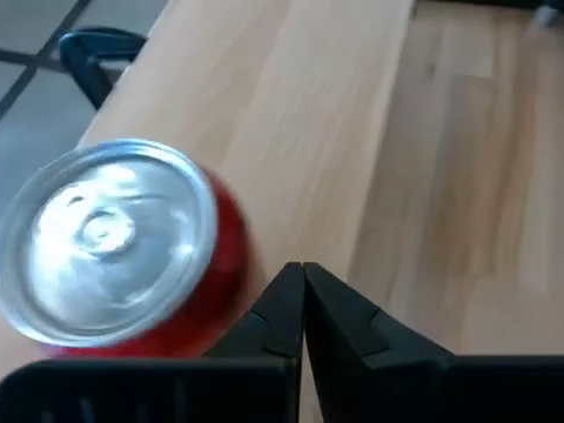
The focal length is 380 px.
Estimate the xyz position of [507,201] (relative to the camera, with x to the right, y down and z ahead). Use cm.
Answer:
(15.8, -0.7, 27.1)

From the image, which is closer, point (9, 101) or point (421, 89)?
point (421, 89)

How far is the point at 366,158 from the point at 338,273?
0.260 ft

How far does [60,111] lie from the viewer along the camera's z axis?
1.496 meters

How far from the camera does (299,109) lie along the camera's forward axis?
0.881ft

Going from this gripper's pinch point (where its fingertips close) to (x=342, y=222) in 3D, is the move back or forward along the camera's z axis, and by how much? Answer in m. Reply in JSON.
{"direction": "forward", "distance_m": 0.117}

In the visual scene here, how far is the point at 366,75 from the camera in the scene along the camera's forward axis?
0.912 ft

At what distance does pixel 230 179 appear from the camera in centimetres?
24.7

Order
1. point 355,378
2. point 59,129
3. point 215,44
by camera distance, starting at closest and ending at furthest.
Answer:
point 355,378
point 215,44
point 59,129

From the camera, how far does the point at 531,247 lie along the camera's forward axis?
10.00 inches

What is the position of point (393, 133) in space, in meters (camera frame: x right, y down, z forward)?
(0.088, -0.062, 0.307)

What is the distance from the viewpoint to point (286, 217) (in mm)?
231

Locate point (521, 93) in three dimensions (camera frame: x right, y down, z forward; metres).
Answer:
(0.193, -0.095, 0.312)

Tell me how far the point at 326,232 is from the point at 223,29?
0.660 feet

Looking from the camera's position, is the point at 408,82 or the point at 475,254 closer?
the point at 475,254

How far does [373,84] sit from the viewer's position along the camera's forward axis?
10.79 inches

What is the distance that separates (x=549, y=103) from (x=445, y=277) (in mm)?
173

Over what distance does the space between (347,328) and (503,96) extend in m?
0.317

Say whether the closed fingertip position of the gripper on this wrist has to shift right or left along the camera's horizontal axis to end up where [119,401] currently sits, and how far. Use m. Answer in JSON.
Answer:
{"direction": "left", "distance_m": 0.022}

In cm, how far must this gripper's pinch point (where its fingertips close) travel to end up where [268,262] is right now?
11.1

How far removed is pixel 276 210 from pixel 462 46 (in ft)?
0.801

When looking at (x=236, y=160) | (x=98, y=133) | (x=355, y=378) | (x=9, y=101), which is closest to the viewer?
(x=355, y=378)

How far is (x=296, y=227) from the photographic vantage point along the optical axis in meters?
0.228

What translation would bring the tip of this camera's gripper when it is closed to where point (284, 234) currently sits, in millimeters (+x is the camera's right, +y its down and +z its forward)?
(-5, -6, 117)

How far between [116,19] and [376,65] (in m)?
1.875

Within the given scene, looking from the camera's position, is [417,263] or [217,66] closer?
[417,263]

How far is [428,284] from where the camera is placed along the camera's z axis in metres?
0.250
